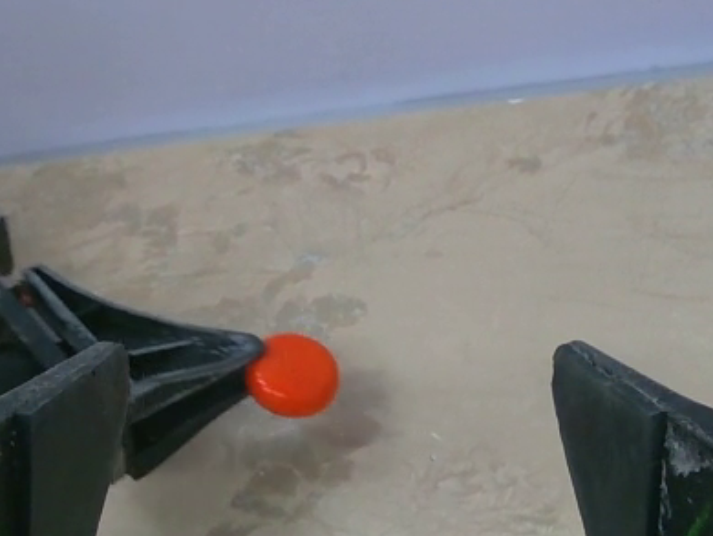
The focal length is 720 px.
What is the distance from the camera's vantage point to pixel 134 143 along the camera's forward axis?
645mm

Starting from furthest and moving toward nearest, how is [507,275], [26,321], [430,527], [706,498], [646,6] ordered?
[646,6] > [507,275] > [430,527] > [26,321] > [706,498]

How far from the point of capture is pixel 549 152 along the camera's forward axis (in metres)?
0.493

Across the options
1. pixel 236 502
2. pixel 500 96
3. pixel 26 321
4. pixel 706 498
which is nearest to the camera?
pixel 706 498

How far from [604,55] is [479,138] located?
0.111 metres

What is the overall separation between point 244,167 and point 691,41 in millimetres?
341

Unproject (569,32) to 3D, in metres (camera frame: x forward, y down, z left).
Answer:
(0.522, -0.170, -0.154)

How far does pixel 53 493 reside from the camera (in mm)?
111

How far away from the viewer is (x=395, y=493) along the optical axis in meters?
0.369

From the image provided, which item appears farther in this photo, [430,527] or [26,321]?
[430,527]

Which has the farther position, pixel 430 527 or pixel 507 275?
pixel 507 275

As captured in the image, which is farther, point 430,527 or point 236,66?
point 236,66

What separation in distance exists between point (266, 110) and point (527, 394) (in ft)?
1.143

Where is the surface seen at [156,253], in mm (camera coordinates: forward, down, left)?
(533, -11, 149)

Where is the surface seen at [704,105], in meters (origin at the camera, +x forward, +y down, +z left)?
(0.484, -0.109, -0.234)

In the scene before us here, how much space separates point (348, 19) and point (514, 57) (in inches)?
5.04

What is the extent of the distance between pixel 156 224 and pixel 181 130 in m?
0.123

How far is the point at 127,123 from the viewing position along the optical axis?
652mm

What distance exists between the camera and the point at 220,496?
393mm

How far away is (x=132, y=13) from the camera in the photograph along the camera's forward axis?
56.3cm

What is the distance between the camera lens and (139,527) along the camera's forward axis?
393 mm

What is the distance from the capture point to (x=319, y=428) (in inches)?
15.92

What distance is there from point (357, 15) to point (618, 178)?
0.738 feet
